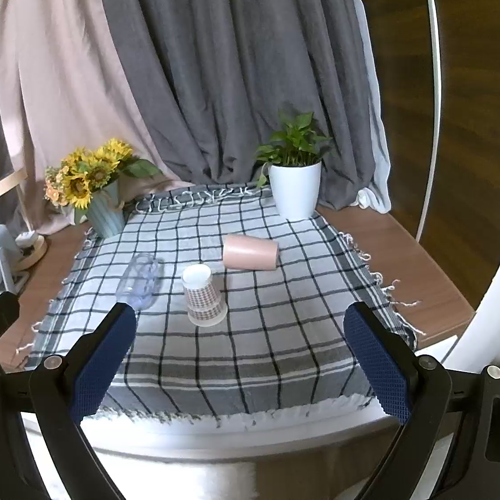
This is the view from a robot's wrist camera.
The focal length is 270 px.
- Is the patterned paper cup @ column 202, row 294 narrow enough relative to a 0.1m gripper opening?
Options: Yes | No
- Yes
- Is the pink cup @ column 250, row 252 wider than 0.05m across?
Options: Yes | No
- Yes
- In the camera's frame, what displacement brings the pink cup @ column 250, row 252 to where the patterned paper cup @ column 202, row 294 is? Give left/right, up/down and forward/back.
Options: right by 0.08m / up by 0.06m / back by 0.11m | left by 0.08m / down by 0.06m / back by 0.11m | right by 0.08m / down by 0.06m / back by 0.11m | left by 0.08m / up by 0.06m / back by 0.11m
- left by 0.08m / down by 0.06m / back by 0.11m
